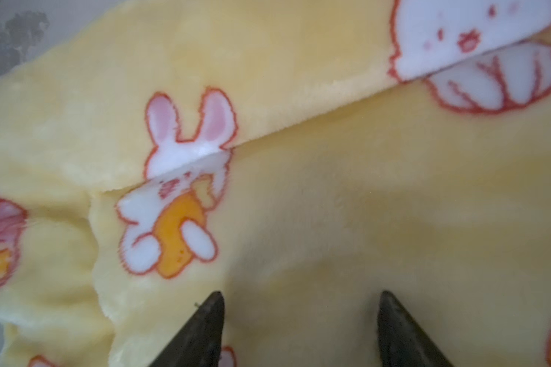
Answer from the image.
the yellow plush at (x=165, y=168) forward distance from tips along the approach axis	4 cm.
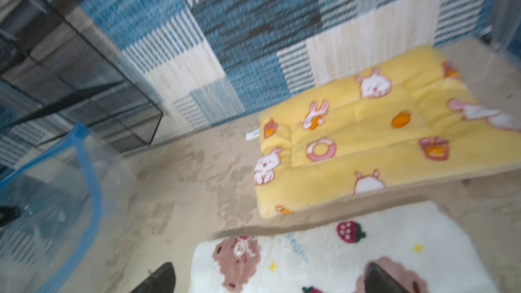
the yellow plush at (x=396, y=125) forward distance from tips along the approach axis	24 cm.
